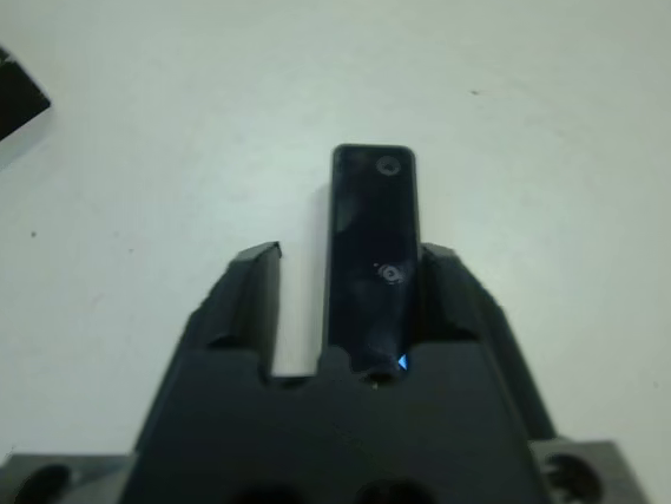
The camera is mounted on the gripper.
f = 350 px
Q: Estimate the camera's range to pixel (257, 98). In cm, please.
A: around 15.0 centimeters
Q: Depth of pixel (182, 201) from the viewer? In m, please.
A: around 0.131 meters
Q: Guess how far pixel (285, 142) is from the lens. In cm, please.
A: around 14.1 centimeters
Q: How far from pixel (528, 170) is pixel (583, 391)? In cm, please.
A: around 8.1 centimeters
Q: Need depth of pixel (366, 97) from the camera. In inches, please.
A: around 5.9 inches
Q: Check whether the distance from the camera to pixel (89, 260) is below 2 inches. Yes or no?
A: no
